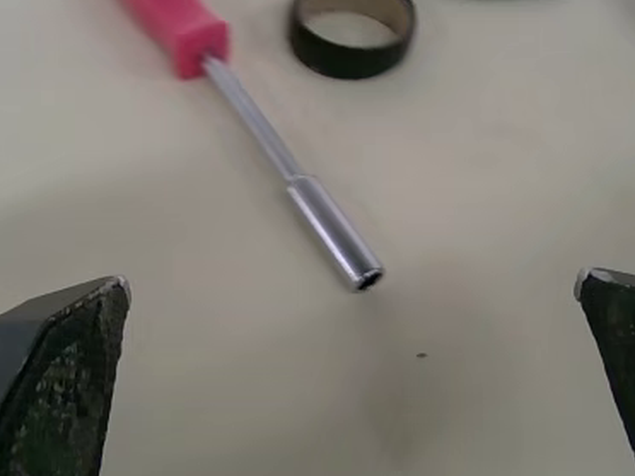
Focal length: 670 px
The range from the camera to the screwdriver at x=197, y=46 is 19.6 cm.
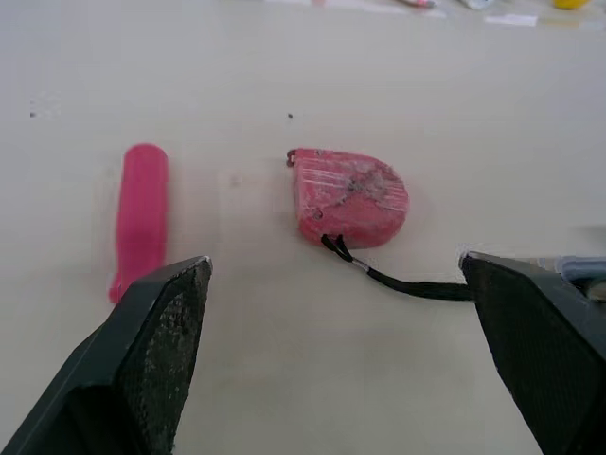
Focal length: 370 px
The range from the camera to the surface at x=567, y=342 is 6.3 cm.
